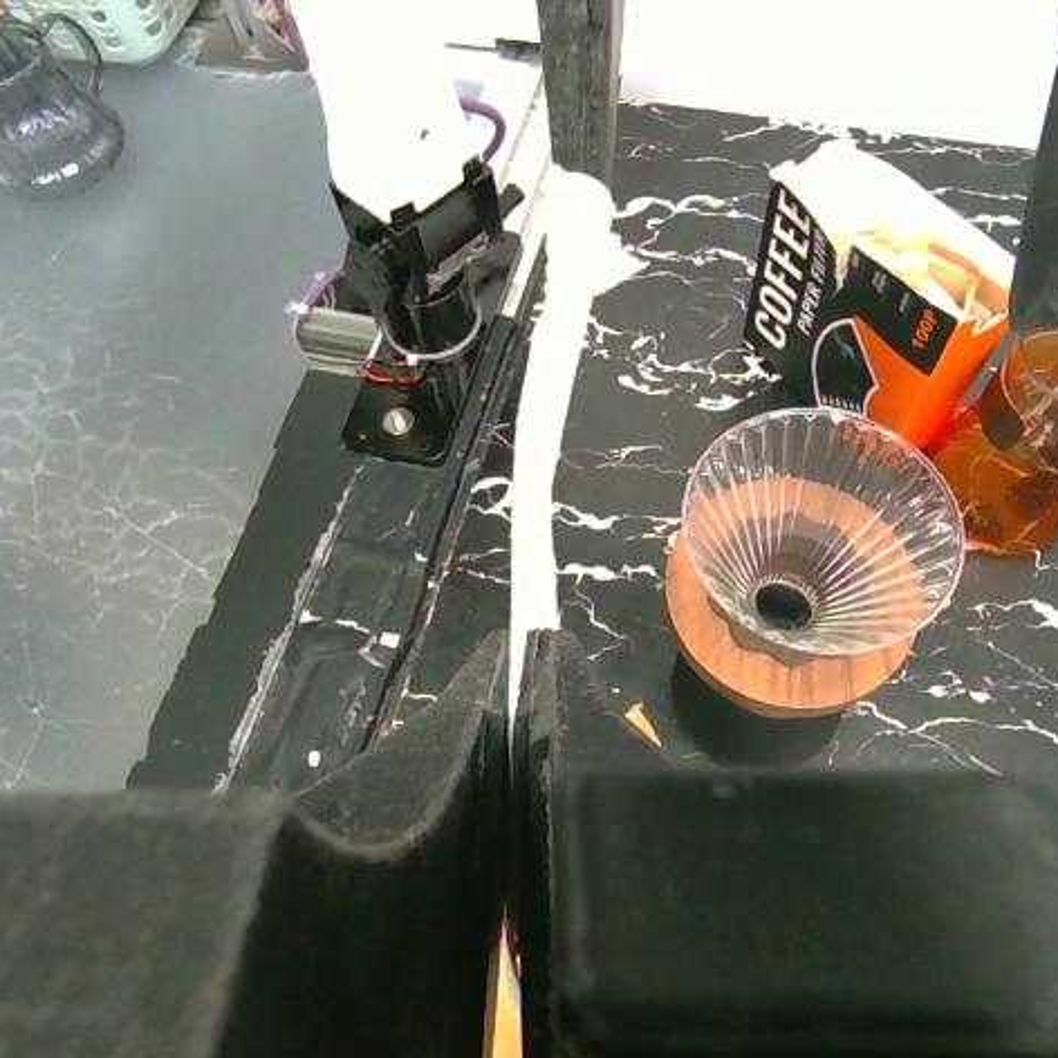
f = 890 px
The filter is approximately 9.3 cm in width.
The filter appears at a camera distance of 35.8 cm.
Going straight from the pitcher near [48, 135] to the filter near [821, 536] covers 66.0 cm.
